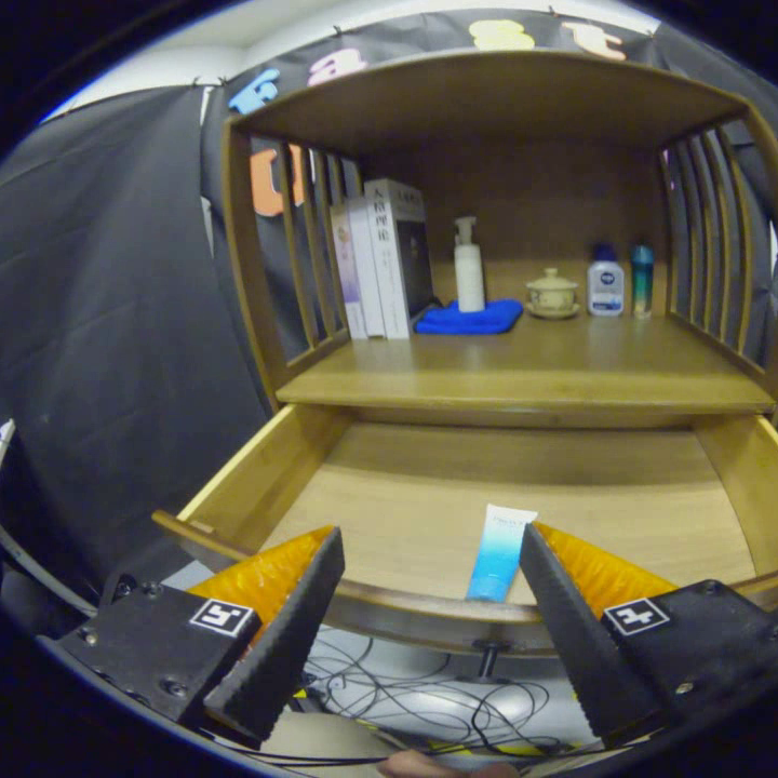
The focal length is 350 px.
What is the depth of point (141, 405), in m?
0.831
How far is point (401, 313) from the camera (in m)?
0.482
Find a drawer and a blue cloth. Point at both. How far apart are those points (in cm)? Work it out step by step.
Drawer: at (689, 498), depth ≈ 27.4 cm
Blue cloth: at (444, 320), depth ≈ 49.7 cm
Gap in the image plane ≈ 35.4 cm
Depth gap = 49.7 − 27.4 = 22.3 cm
Straight-line distance = √(gap in the image plane² + depth gap²) = √(35.4² + 22.3²) = 41.8 cm
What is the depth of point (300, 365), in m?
0.403
